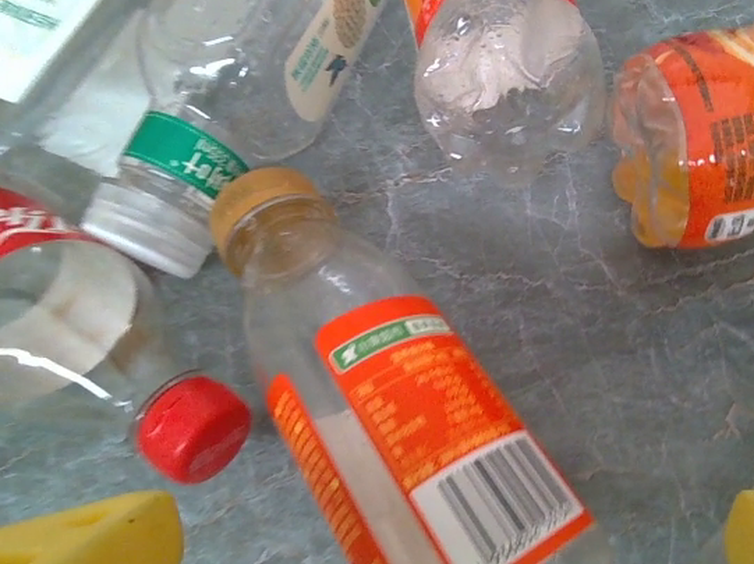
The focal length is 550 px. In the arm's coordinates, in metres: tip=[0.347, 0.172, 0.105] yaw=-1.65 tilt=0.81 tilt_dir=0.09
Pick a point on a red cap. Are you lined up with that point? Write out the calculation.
Red cap: pixel (193, 428)
Where the gripper would land if lowered vertically: (474, 513)
Error right in the picture ≈ -0.082 m
Error up in the picture ≈ 0.023 m
Picture right, in the arm's axes = (cos(yaw), sin(yaw)) = (cos(-1.65), sin(-1.65)) = (-0.079, -0.997)
Picture up, in the arm's axes = (-sin(yaw), cos(yaw)) = (0.997, -0.079)
Move = error right · picture right + error up · picture up = -0.082 · (-0.079, -0.997) + 0.023 · (0.997, -0.079) = (0.029, 0.080) m
Target = tip + move = (0.347, 0.172) + (0.029, 0.080) = (0.376, 0.252) m
Distance to move = √(0.029² + 0.080²) = 0.085 m
Lined up (within 0.02 m)? 0.085 ≥ 0.02, so no
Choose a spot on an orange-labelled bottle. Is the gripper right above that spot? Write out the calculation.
Orange-labelled bottle: pixel (404, 483)
Where the gripper would land if lowered vertically: (474, 513)
Error right in the picture ≈ -0.016 m
Error up in the picture ≈ 0.007 m
Picture right, in the arm's axes = (cos(yaw), sin(yaw)) = (cos(-1.65), sin(-1.65)) = (-0.079, -0.997)
Picture up, in the arm's axes = (-sin(yaw), cos(yaw)) = (0.997, -0.079)
Move = error right · picture right + error up · picture up = -0.016 · (-0.079, -0.997) + 0.007 · (0.997, -0.079) = (0.008, 0.015) m
Target = tip + move = (0.347, 0.172) + (0.008, 0.015) = (0.355, 0.187) m
Distance to move = √(0.008² + 0.015²) = 0.017 m
Lined up (within 0.02 m)? 0.017 < 0.02, so yes
